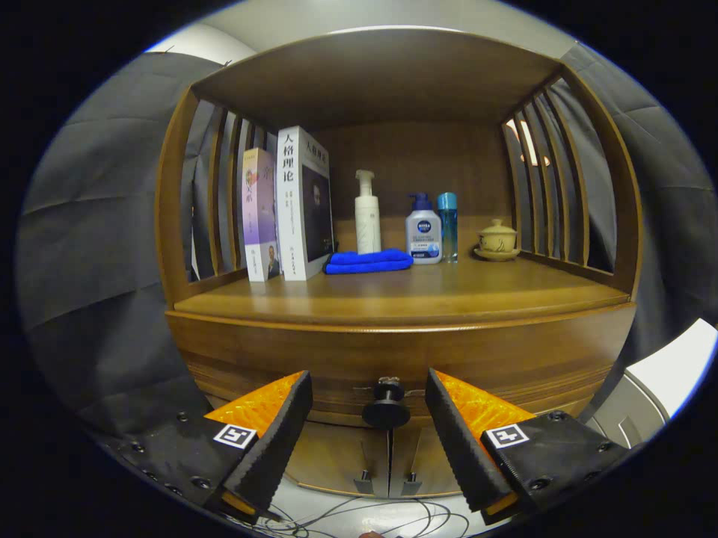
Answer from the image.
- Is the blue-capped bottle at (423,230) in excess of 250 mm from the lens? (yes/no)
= Yes
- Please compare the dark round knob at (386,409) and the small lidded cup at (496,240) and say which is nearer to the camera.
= dark round knob
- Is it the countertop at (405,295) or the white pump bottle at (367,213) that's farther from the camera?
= white pump bottle
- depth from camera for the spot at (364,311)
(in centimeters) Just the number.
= 20.5
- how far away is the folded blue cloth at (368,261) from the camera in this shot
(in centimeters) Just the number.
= 37.3
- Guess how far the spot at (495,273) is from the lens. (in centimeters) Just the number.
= 31.0
